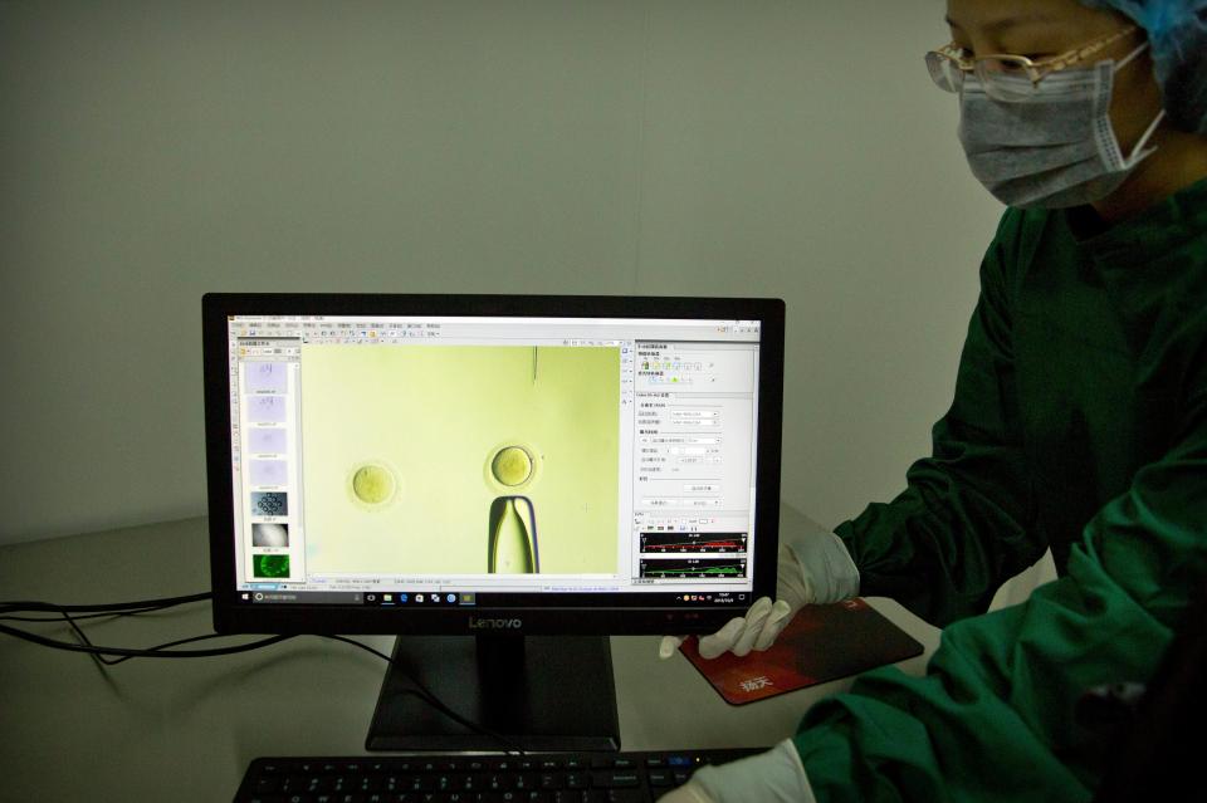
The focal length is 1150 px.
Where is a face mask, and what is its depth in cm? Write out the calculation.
Pixel: (1050, 140)
Opposite edges: (964, 145), (1156, 127)
Size in the image = sqrt((1156 - 964)**2 + (145 - 127)**2) = 193 px
Real size ~ 14.6 cm
Depth = focal length * real size / size in the image = 1150 * 14.6 / 193 = 87.0 cm
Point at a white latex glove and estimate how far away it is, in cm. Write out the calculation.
Pixel: (793, 589)
Opposite edges: (663, 657), (844, 544)
Size in the image = sqrt((844 - 663)**2 + (657 - 544)**2) = 213 px
Real size ~ 19.2 cm
Depth = focal length * real size / size in the image = 1150 * 19.2 / 213 = 103.7 cm
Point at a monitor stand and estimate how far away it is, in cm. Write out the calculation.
Pixel: (498, 695)
Opposite edges: (377, 698), (614, 690)
Size in the image = sqrt((614 - 377)**2 + (698 - 690)**2) = 237 px
Real size ~ 20.1 cm
Depth = focal length * real size / size in the image = 1150 * 20.1 / 237 = 97.5 cm
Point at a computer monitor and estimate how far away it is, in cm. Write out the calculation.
Pixel: (489, 490)
Opposite edges: (213, 485), (776, 490)
Size in the image = sqrt((776 - 213)**2 + (490 - 485)**2) = 563 px
Real size ~ 45.9 cm
Depth = focal length * real size / size in the image = 1150 * 45.9 / 563 = 93.8 cm
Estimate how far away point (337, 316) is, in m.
0.912
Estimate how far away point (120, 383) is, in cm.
123.8
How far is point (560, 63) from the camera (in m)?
1.307
